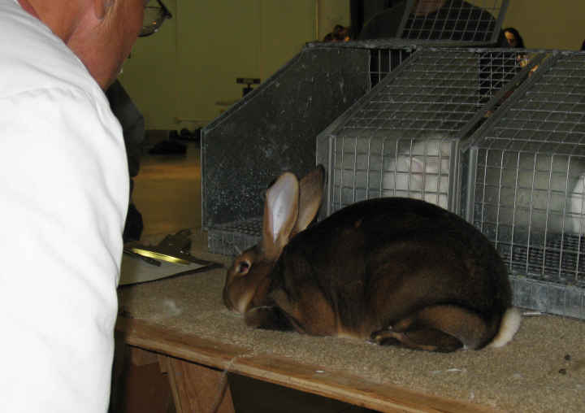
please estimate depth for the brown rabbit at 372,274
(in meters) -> 1.477 meters
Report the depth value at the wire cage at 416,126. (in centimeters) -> 168.7 centimeters
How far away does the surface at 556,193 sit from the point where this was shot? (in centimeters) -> 159.2 centimeters
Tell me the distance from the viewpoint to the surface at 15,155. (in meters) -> 0.906 meters
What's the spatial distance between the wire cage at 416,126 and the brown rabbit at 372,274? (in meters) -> 0.312 meters
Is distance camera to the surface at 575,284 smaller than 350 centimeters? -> Yes
